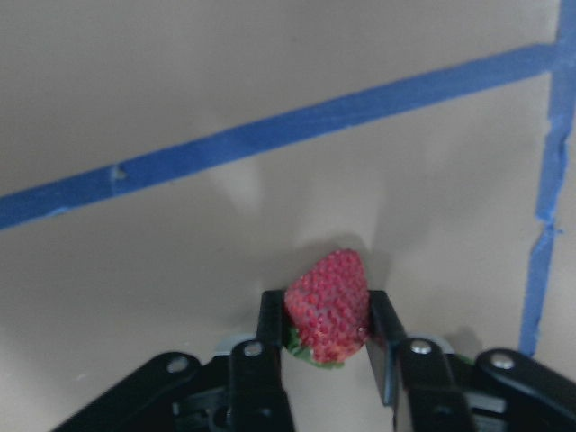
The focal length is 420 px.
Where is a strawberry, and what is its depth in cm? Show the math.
Position in the image: (327, 301)
Opposite edges: (326, 256), (326, 367)
Apparent size = 367 - 256 = 111 px
Actual size ≈ 3.7 cm
Distance = focal length × actual size / apparent size = 420 × 3.7 / 111 = 14.0 cm
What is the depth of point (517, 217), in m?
0.156
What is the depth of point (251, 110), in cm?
11.7
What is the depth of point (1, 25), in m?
0.096
